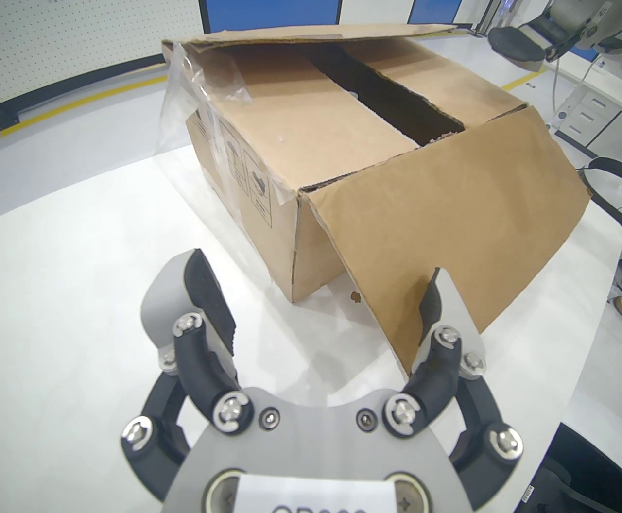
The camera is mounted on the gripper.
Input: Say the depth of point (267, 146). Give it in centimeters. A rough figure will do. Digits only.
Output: 14
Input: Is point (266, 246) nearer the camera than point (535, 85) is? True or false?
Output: true
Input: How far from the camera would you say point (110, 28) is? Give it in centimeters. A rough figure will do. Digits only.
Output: 133
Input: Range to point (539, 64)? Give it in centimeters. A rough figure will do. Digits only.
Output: 19
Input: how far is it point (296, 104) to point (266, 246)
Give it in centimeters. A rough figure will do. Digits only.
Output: 12
